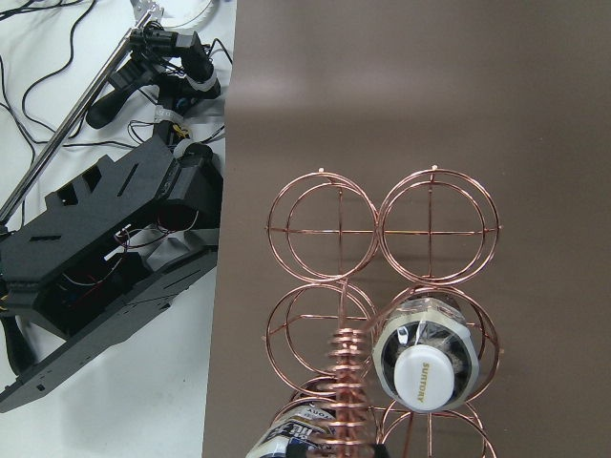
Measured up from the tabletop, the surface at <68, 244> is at 7 centimeters.
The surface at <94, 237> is 7 centimeters above the tabletop.
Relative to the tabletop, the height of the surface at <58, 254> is 7 centimeters.
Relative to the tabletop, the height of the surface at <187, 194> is 3 centimeters.
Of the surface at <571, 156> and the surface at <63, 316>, the surface at <63, 316> is higher.
